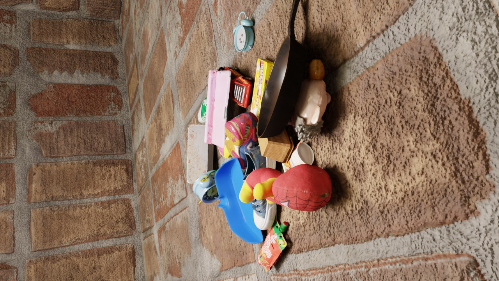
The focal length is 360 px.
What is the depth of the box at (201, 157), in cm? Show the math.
Edge pixels: (194, 124), (193, 183)
Physical size ≈ 21.7 cm
Size in the image = √((194 - 193)² + (183 - 124)²) = 59 px
Distance from the camera = focal length · physical size / size in the image = 360 · 21.7 / 59 = 132.4 cm
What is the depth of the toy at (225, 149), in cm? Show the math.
Edge pixels: (225, 136), (228, 158)
Physical size ≈ 7.0 cm
Size in the image = √((228 - 225)² + (158 - 136)²) = 22 px
Distance from the camera = focal length · physical size / size in the image = 360 · 7.0 / 22 = 114.5 cm
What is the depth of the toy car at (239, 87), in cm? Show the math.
Edge pixels: (235, 70), (244, 108)
Physical size ≈ 11.9 cm
Size in the image = √((244 - 235)² + (108 - 70)²) = 39 px
Distance from the camera = focal length · physical size / size in the image = 360 · 11.9 / 39 = 109.8 cm
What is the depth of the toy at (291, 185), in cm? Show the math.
Edge pixels: (244, 180), (332, 192)
Physical size ≈ 19.1 cm
Size in the image = √((332 - 244)² + (192 - 180)²) = 89 px
Distance from the camera = focal length · physical size / size in the image = 360 · 19.1 / 89 = 77.3 cm
